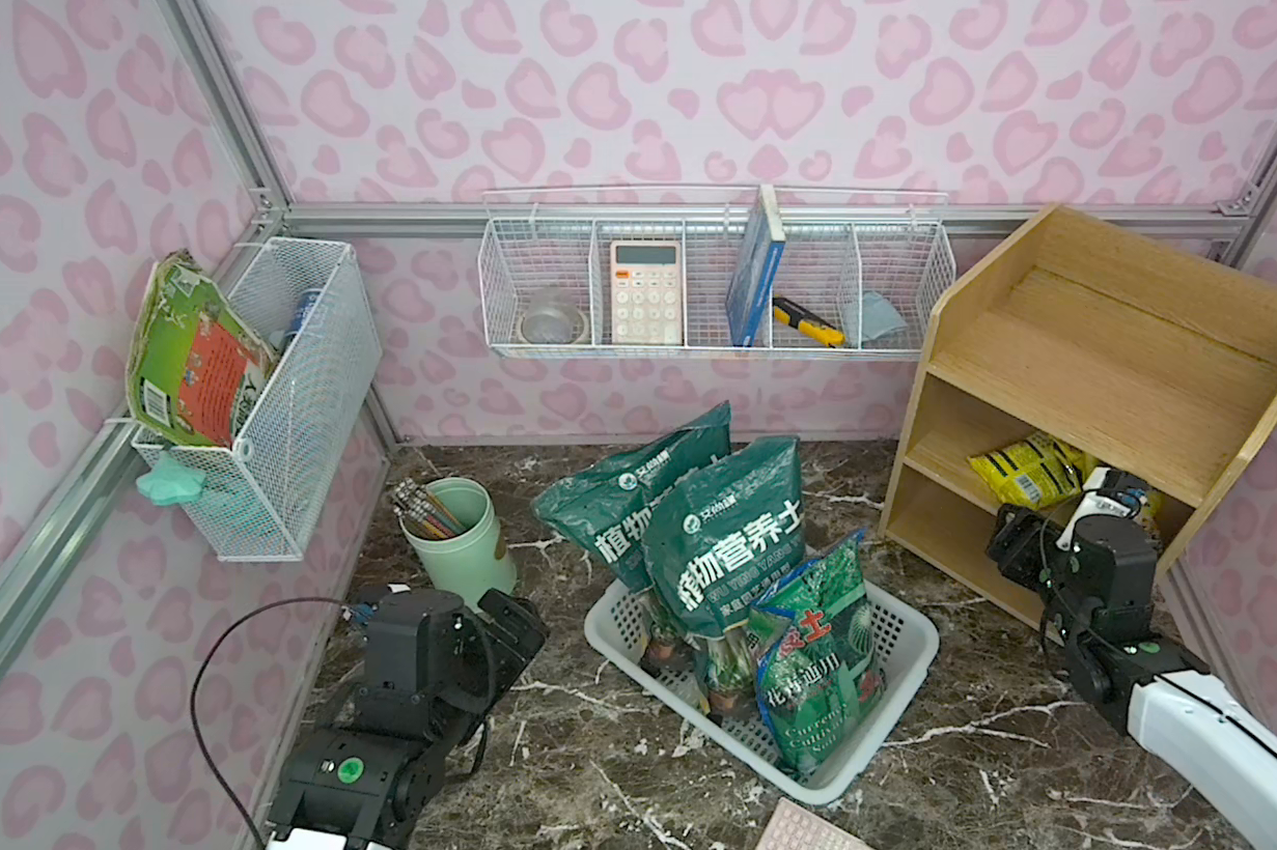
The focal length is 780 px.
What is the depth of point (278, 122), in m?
0.890
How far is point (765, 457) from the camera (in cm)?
78.0
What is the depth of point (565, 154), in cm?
93.1
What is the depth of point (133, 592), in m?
0.754
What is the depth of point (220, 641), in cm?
57.7
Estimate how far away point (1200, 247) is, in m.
1.021
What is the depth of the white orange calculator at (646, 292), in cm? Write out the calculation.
Edges: (646, 239), (646, 345)
Real size ~ 12.9 cm
Apparent size = 345 - 239 = 106 px
Depth = focal length * real size / apparent size = 780 * 12.9 / 106 = 94.9 cm
